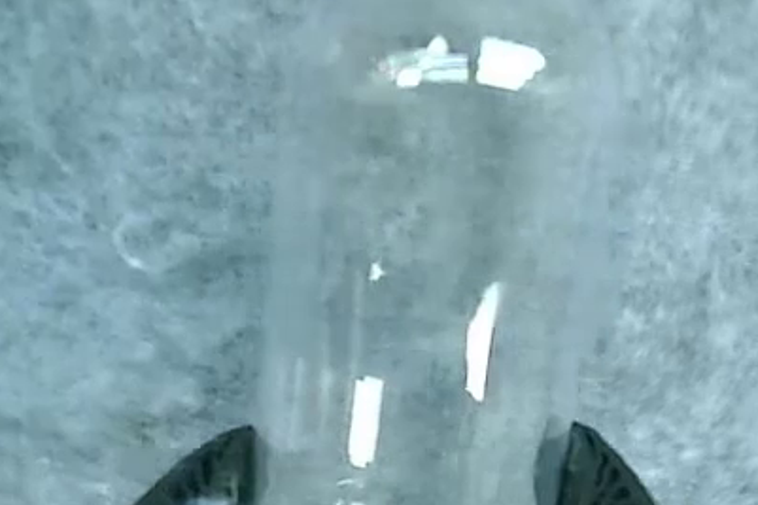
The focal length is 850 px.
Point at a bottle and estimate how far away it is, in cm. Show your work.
Pixel: (441, 273)
Edge pixels: (271, 281), (600, 315)
Size in pixels = √((600 − 271)² + (315 − 281)²) = 331 px
True size ≈ 5.0 cm
Depth = focal length × true size ÷ size in pixels = 850 × 5.0 ÷ 331 = 12.8 cm
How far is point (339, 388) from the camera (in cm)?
12.3
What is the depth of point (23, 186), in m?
0.117
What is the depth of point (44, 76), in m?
0.114
